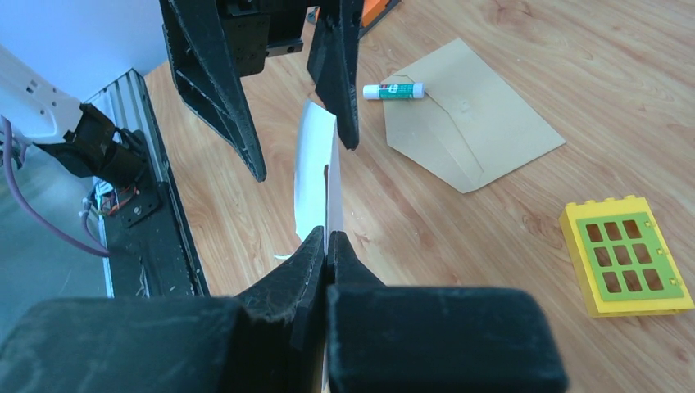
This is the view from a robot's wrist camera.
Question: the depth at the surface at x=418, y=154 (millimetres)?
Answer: 434 millimetres

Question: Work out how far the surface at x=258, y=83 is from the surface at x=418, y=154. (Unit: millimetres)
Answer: 324 millimetres

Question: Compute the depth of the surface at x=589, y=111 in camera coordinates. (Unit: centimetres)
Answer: 39.3 centimetres

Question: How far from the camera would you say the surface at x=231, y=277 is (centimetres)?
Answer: 45.0 centimetres

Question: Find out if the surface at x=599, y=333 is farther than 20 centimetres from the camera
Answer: yes

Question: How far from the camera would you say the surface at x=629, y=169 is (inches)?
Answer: 13.9 inches

